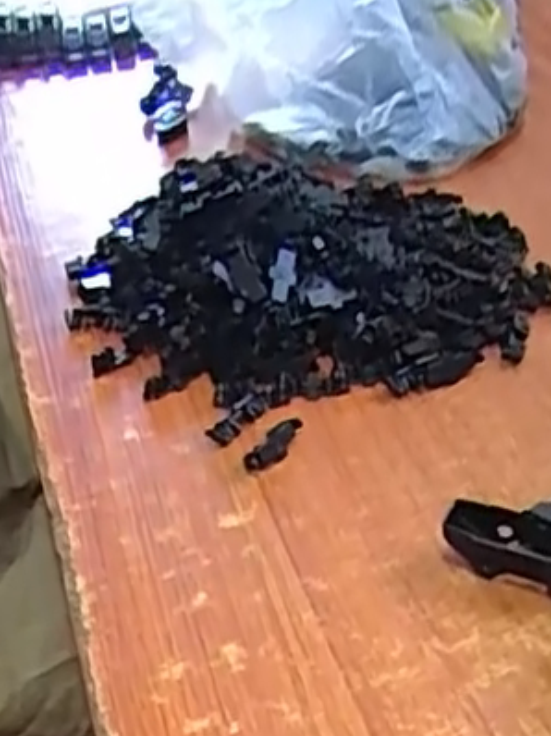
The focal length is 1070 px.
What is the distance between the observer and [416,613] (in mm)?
397

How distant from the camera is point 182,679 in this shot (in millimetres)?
374

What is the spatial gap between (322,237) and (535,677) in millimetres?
259

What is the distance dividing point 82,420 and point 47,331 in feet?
0.228

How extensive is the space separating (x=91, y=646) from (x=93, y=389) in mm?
164

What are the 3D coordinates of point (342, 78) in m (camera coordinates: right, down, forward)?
(0.039, -0.164, 0.673)

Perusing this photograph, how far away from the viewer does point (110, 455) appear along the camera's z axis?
1.568 ft

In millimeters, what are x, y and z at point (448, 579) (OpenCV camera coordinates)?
(67, 82, 410)

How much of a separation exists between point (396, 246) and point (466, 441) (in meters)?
0.120

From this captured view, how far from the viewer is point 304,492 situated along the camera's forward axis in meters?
0.456

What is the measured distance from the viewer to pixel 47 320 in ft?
1.832

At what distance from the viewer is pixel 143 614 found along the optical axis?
401 mm

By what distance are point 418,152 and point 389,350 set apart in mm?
182

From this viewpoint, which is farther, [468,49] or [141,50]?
[141,50]

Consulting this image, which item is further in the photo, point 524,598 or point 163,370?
point 163,370

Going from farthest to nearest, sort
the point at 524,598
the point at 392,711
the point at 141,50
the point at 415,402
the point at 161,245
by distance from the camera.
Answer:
the point at 141,50 > the point at 161,245 > the point at 415,402 > the point at 524,598 > the point at 392,711

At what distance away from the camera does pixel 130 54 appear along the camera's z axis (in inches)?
33.03

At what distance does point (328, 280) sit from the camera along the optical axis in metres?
0.538

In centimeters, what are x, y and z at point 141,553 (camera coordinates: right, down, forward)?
(-5.4, 7.5, 42.8)

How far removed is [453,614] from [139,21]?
0.532 m

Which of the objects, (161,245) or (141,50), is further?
(141,50)

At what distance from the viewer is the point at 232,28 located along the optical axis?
2.332ft

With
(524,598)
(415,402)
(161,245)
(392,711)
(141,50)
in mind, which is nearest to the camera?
(392,711)
